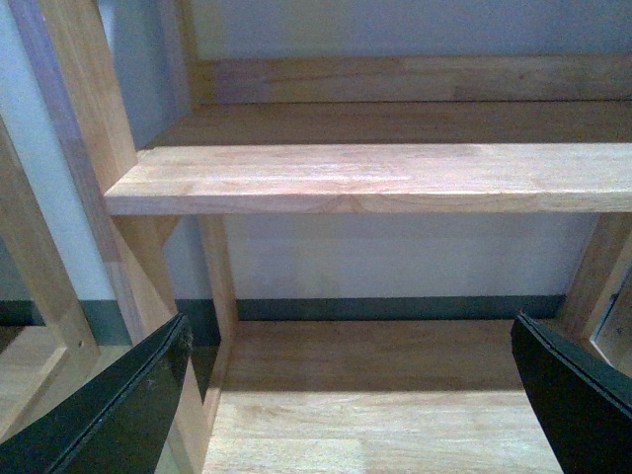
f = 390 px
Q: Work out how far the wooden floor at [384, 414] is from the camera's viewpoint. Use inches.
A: around 23.2 in
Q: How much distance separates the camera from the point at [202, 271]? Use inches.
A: around 26.1 in
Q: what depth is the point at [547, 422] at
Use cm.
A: around 8.7 cm
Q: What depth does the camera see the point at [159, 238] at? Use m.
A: around 0.363 m
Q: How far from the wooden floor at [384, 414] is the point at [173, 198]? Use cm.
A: around 46.9 cm
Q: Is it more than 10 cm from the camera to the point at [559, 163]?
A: yes
